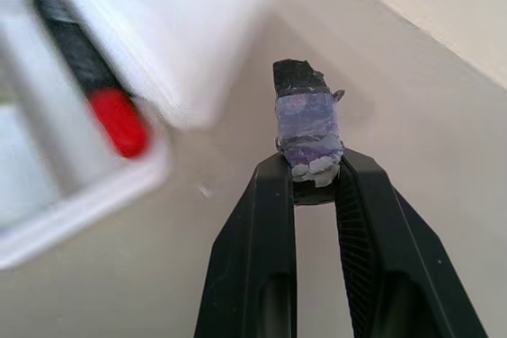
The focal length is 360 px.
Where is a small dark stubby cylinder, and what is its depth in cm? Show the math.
Pixel: (308, 123)
Edge pixels: (277, 123), (337, 123)
Size in the image = 337 - 277 = 60 px
Real size ≈ 1.5 cm
Depth = focal length × real size / size in the image = 360 × 1.5 / 60 = 9.0 cm
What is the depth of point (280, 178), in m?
0.075
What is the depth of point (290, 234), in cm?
6.3
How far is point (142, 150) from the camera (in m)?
0.154
